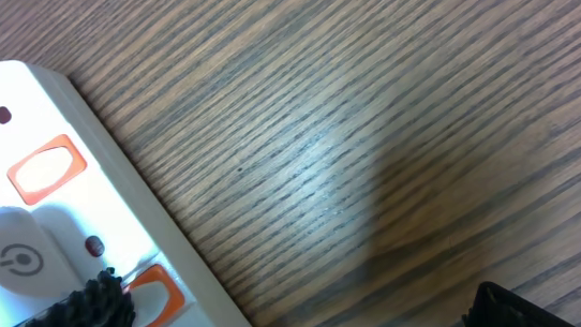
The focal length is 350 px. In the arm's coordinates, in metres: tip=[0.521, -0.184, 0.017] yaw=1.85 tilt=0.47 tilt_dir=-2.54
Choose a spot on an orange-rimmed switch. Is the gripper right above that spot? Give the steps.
Orange-rimmed switch: at (157, 295)
Where the gripper would land: (316, 276)
Error right in the picture ≈ -0.047 m
Error up in the picture ≈ -0.003 m
Picture right, in the arm's axes = (cos(yaw), sin(yaw)) = (cos(1.85), sin(1.85)) = (-0.276, 0.961)
Picture up, in the arm's axes = (-sin(yaw), cos(yaw)) = (-0.961, -0.276)
Move = error right × picture right + error up × picture up = -0.047 × (-0.276, 0.961) + (-0.003) × (-0.961, -0.276) = (0.016, -0.044) m
Target = tip + move = (0.521, -0.184) + (0.016, -0.044) = (0.537, -0.228) m
Distance to move = √(0.016² + (-0.044)²) = 0.047 m
Lined up (within 0.02 m)? 0.047 ≥ 0.02, so no
